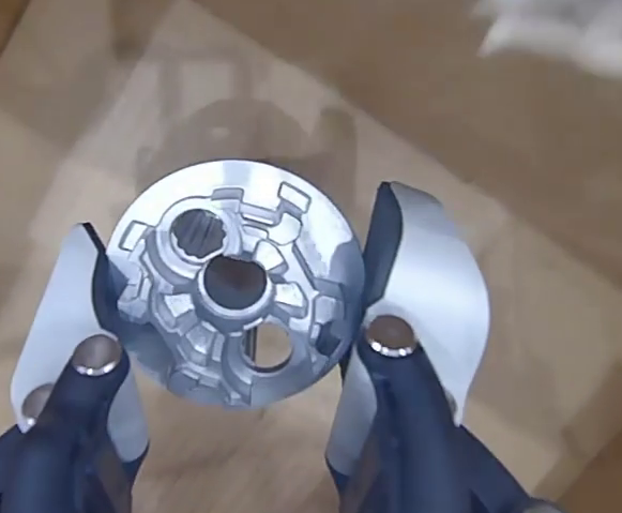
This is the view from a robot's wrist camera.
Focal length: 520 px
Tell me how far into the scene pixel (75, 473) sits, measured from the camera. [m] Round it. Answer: 0.07 m
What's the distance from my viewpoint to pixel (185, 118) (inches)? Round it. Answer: 7 in
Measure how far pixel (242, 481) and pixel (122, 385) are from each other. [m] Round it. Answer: 0.16 m
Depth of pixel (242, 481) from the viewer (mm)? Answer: 226 mm
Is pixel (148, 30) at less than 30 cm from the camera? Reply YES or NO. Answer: YES
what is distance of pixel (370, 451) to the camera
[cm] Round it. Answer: 8 cm
